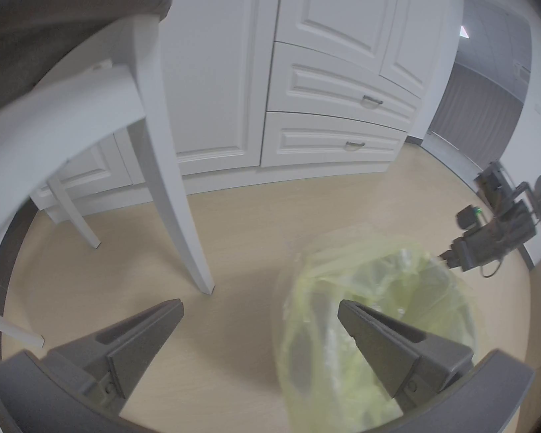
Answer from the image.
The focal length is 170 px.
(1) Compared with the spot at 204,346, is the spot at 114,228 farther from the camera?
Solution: Yes
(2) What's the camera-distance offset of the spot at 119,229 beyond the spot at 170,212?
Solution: The spot at 119,229 sits deeper in the scene than the spot at 170,212, by 24.5 cm.
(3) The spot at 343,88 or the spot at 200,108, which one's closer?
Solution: Between the spot at 200,108 and the spot at 343,88, the lens is nearest to the spot at 200,108.
